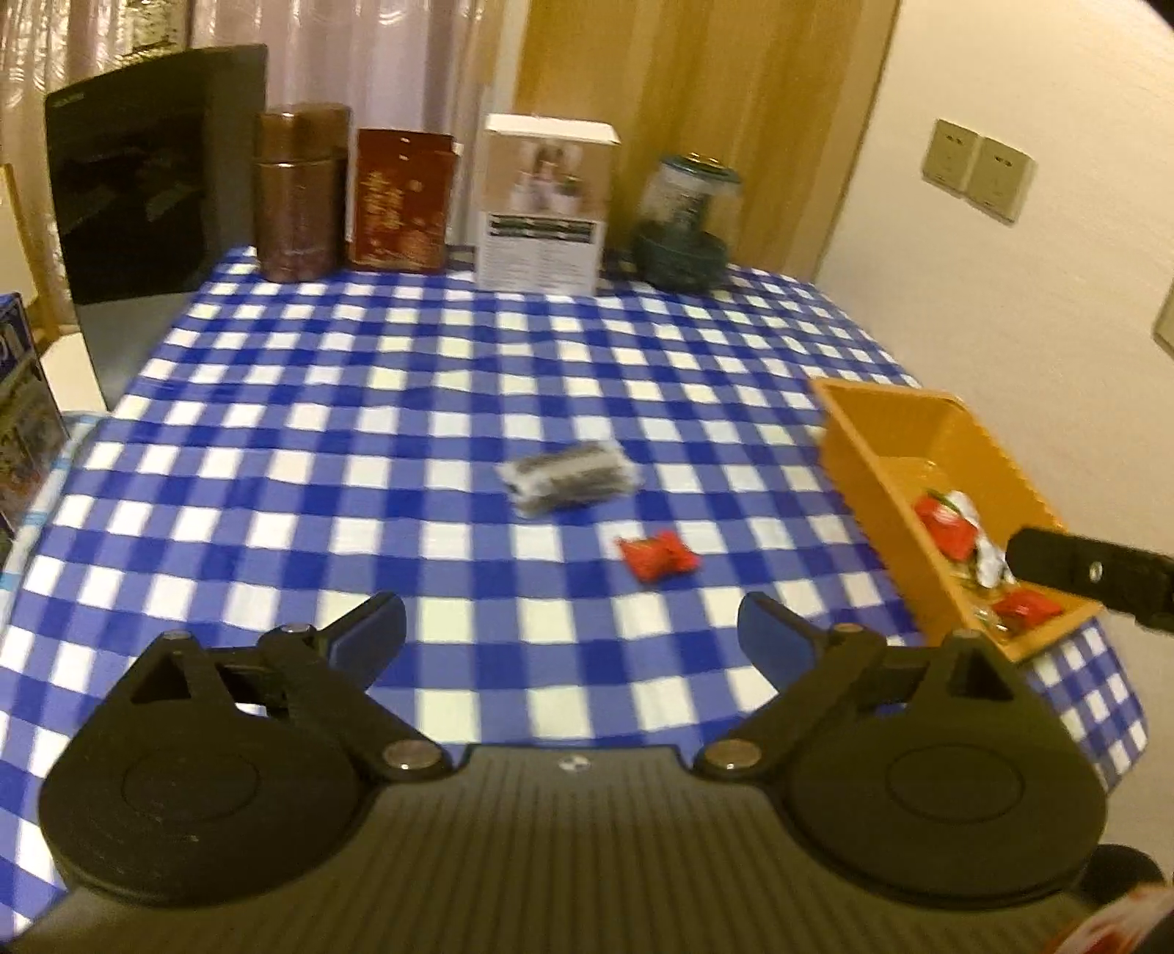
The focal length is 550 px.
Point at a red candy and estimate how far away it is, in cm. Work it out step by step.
Location: (659, 558)
Edges: (654, 534), (663, 579)
Size in the image = sqrt((663 - 654)**2 + (579 - 534)**2) = 46 px
True size ~ 2.8 cm
Depth = focal length * true size / size in the image = 550 * 2.8 / 46 = 33.5 cm
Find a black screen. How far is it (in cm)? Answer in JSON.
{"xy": [155, 169], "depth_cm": 53.5}
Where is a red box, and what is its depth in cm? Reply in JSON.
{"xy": [404, 202], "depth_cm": 52.8}
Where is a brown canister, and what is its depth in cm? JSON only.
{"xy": [301, 199], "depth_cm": 48.4}
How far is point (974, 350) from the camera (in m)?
0.512
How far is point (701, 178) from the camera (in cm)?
55.3
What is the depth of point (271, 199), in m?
0.472
